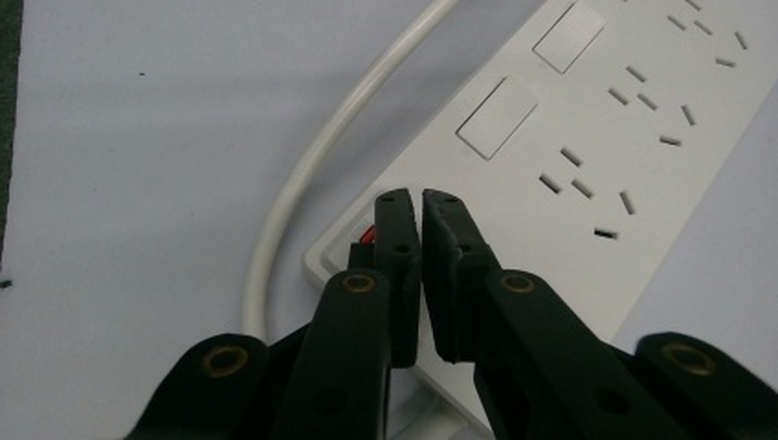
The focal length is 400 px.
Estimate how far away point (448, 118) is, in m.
0.126
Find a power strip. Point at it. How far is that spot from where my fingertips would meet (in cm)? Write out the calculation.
Where the fingertips would meet: at (424, 227), depth ≈ 11.2 cm
Power strip: at (582, 138), depth ≈ 13.1 cm
Ahead = object depth - fingertip depth = 13.1 - 11.2 = 1.9 cm
Right of the fingertips ≈ 5.4 cm
Down from the fingertips ≈ -2.9 cm
Straight-line distance = √(ahead² + right² + down²) = √(1.9² + 5.4² + (-2.9)²) = 6.4 cm
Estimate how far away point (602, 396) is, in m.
0.050
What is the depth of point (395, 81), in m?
0.155
